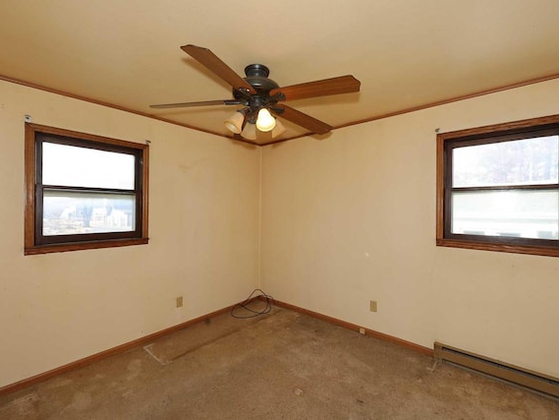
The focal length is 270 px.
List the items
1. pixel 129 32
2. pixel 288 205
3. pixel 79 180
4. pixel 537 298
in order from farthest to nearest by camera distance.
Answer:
pixel 288 205
pixel 79 180
pixel 537 298
pixel 129 32

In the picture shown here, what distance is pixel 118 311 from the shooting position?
2681 millimetres

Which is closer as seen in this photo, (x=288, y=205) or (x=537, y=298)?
(x=537, y=298)

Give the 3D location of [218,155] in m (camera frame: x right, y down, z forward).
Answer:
(-0.79, -0.71, 3.54)

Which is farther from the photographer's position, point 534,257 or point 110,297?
point 110,297

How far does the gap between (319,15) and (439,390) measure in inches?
107

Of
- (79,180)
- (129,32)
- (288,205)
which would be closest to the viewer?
(129,32)

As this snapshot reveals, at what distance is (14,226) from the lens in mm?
2155

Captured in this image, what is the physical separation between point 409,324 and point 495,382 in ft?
2.45

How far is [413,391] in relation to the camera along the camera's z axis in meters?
2.05

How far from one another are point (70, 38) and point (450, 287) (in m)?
3.43

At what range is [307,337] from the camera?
2927mm

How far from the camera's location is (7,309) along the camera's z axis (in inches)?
83.6

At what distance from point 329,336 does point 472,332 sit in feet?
4.42

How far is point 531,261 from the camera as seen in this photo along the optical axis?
6.76 ft

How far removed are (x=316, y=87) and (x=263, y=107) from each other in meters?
0.39

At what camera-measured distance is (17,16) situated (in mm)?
1470

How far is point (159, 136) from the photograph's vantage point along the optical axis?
2.97 m

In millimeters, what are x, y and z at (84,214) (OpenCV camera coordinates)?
(-1815, 47, 2555)

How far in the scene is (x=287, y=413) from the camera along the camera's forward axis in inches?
74.0

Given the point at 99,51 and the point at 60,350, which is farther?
the point at 60,350

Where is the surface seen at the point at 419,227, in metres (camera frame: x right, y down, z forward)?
(1.39, 0.18, 2.61)

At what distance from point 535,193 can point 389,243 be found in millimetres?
1243
